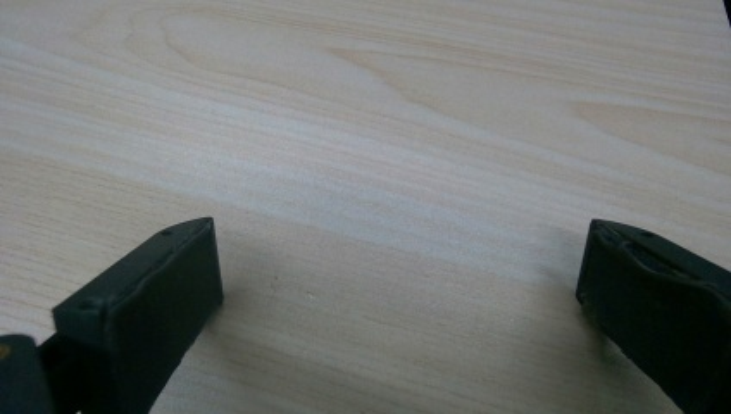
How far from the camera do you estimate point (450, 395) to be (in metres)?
0.087

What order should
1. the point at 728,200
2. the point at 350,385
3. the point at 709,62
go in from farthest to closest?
the point at 709,62, the point at 728,200, the point at 350,385

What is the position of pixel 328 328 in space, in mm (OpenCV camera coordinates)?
(-9, 31, 94)

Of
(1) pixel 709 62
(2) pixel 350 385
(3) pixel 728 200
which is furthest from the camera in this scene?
(1) pixel 709 62

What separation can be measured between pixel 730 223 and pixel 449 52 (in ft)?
0.331

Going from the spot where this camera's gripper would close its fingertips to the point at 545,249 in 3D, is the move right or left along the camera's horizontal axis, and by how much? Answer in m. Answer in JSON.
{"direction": "right", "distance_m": 0.041}

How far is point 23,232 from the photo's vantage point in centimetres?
10.6

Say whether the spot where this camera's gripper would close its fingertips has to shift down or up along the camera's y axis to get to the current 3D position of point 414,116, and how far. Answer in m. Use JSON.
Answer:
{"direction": "up", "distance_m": 0.036}

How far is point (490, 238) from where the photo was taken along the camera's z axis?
0.344 feet

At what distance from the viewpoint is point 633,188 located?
0.112 meters

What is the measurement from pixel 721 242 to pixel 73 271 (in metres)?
0.179

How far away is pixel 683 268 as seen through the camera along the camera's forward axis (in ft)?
0.207

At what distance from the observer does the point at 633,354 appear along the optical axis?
0.070 metres

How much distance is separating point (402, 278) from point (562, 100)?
0.084 meters

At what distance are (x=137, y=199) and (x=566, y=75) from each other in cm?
14.8

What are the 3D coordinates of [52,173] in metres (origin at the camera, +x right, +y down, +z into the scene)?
(-0.097, -0.010, 0.115)

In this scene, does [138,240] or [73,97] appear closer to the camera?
[138,240]

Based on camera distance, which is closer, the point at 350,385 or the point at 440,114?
the point at 350,385

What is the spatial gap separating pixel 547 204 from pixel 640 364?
0.051 metres

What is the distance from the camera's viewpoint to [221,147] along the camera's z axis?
11.9 centimetres

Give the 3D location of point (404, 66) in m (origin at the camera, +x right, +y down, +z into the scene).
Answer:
(0.014, -0.050, 0.135)

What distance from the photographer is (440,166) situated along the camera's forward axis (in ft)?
0.379

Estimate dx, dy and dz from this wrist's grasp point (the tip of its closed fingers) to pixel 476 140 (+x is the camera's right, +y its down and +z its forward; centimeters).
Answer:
(2.7, -2.8, 0.8)

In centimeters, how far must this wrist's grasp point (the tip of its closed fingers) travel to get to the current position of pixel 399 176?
1.6

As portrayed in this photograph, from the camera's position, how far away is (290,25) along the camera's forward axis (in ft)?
0.476

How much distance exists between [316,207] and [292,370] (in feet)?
0.144

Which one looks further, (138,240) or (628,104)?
(628,104)
